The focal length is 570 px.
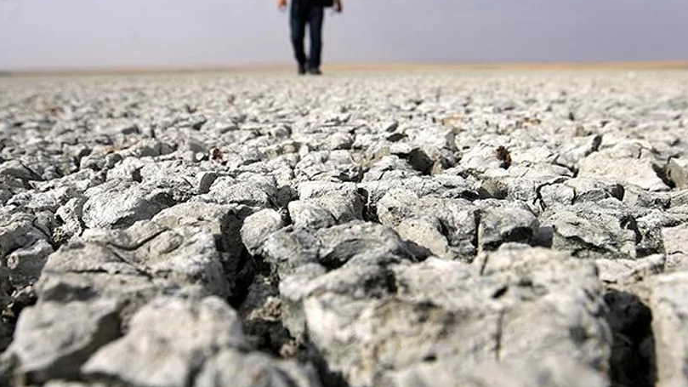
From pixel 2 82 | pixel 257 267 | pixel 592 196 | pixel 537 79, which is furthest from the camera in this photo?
pixel 2 82

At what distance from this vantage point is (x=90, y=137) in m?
3.01

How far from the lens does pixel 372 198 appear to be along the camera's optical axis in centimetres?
166

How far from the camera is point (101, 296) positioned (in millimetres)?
1038

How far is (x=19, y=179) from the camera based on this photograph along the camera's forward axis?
207 cm

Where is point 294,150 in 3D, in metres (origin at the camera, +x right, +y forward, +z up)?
(-0.21, 2.45, 0.19)

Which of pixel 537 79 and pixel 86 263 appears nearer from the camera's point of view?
pixel 86 263

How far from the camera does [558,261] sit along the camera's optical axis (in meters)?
1.07

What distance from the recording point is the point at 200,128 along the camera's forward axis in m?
3.24

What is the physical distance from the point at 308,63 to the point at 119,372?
23.3 feet

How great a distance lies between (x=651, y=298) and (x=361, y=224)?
0.61m

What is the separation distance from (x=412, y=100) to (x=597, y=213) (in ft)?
9.80

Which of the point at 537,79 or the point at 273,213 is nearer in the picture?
the point at 273,213

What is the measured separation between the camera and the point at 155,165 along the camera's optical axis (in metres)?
2.15

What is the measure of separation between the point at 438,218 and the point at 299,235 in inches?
13.8

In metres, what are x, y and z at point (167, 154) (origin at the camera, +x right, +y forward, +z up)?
(-0.76, 2.51, 0.17)

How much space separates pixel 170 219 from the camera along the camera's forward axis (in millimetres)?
1437

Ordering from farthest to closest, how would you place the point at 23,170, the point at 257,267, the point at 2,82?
1. the point at 2,82
2. the point at 23,170
3. the point at 257,267

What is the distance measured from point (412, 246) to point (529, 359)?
0.49 meters

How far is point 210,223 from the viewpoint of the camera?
1401mm

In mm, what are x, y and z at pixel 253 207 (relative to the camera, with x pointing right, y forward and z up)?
(-248, 1589, -37)

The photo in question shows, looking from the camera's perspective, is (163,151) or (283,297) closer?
(283,297)

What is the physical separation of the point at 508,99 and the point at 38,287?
383cm
